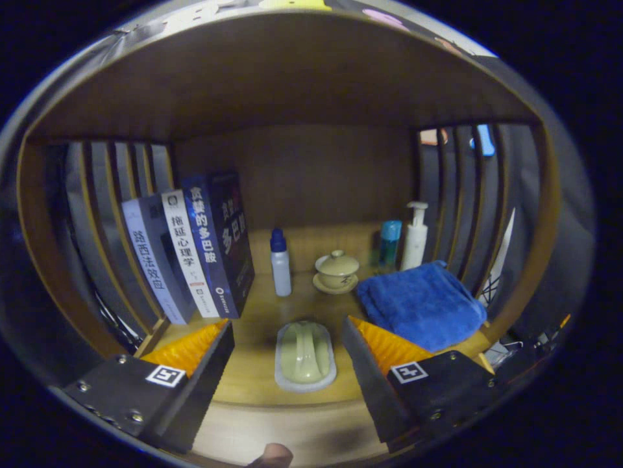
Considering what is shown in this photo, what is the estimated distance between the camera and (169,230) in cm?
26.2

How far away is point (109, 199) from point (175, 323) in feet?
0.82

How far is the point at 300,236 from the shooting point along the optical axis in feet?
1.48

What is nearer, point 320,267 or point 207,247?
point 207,247

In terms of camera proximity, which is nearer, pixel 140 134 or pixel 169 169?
pixel 140 134

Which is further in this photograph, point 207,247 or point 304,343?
point 207,247

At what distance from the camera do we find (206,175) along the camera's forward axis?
0.23 metres

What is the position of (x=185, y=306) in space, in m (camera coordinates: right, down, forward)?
(-0.204, 0.136, 0.285)

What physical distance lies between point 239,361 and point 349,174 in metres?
0.43

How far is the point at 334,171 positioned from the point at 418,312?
330 millimetres

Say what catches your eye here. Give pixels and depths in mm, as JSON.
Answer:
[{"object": "white pump bottle", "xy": [415, 235], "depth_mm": 404}, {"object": "wooden countertop", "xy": [259, 377], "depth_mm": 199}, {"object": "teal bottle", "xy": [390, 242], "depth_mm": 404}, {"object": "blue cap", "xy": [278, 243], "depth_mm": 349}, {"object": "folded blue towel", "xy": [420, 302], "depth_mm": 262}, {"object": "saucer", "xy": [320, 285], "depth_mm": 400}]

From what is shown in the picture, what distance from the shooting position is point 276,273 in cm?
36.0

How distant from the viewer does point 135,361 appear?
0.05m

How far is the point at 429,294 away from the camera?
0.28m

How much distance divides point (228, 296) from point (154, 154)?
32.9cm

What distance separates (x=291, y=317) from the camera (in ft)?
1.05

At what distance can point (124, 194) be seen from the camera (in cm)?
20.4

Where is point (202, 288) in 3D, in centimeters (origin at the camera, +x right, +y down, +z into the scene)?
(-16.2, 9.3, 28.0)
